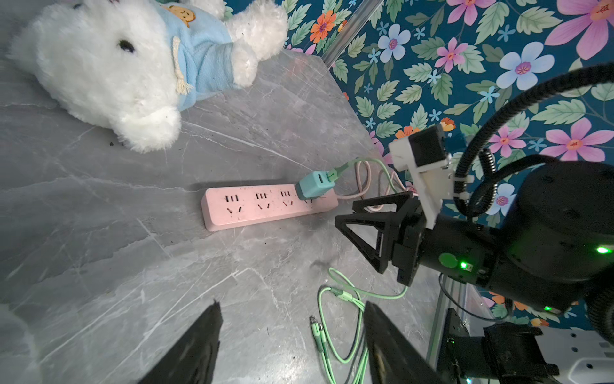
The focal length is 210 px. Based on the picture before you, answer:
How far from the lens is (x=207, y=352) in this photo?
7.7 cm

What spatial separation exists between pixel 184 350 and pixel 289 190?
26.7 centimetres

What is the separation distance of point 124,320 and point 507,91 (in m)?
0.799

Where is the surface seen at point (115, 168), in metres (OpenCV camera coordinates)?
(-0.192, -0.025, 0.227)

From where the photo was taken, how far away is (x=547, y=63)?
1.515 feet

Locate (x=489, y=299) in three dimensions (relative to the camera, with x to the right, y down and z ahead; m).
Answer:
(0.594, 0.306, 0.659)

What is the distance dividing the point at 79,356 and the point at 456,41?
0.830 meters

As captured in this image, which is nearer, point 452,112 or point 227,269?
point 227,269

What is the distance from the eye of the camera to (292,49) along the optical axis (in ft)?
2.022

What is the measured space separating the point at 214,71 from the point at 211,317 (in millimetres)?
240

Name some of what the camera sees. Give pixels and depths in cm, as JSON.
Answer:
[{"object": "teal USB adapter", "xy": [313, 186], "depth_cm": 30.7}, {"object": "pink power strip", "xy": [266, 205], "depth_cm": 29.0}]

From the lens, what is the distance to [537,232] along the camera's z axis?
13.9cm

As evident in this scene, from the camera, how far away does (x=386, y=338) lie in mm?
75

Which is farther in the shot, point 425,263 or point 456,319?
point 456,319

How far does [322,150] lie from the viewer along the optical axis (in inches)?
18.97

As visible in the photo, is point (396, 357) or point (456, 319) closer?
point (396, 357)

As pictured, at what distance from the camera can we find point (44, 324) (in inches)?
6.22

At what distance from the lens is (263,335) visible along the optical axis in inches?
9.74
